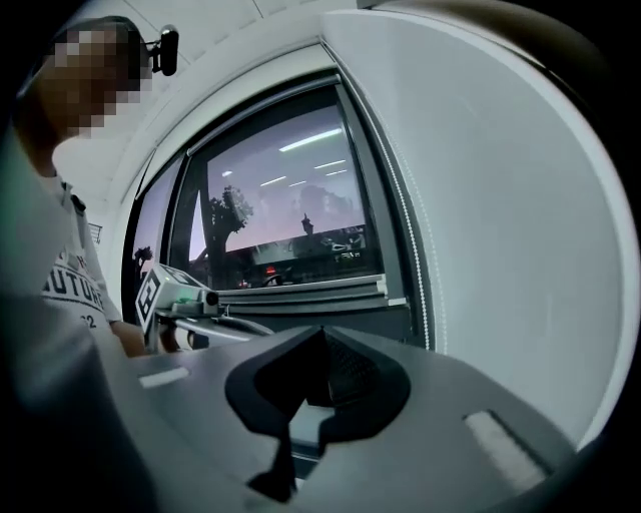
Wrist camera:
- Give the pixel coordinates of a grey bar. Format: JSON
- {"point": [300, 288]}
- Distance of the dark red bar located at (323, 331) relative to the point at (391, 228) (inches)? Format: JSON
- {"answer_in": null}
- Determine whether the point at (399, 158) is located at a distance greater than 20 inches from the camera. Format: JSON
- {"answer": false}
